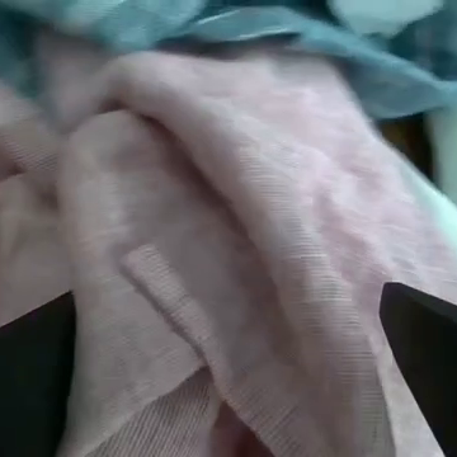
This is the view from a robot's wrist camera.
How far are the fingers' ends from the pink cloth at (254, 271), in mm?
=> 7 millimeters.
